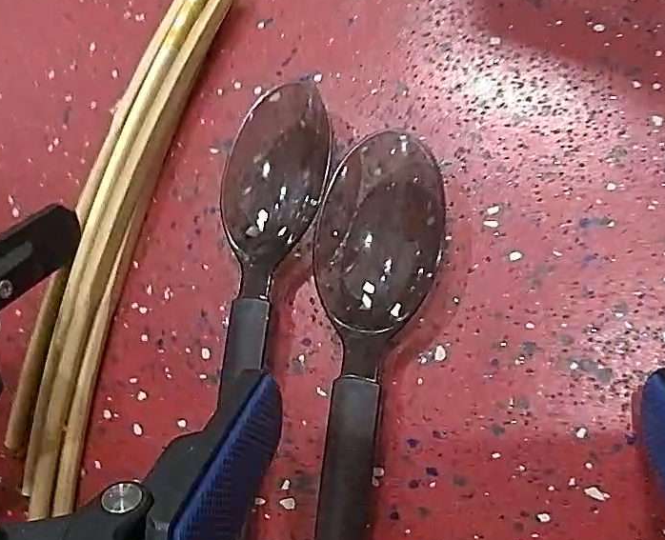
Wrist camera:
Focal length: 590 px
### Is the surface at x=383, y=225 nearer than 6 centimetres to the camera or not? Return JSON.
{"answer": false}

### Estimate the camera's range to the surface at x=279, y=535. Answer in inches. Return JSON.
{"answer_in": 5.8}

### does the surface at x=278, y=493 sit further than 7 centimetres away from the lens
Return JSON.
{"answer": true}

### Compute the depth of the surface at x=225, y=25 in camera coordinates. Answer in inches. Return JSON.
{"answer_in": 7.8}

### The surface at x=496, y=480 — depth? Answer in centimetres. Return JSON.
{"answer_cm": 12.8}

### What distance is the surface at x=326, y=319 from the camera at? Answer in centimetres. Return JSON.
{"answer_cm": 15.4}

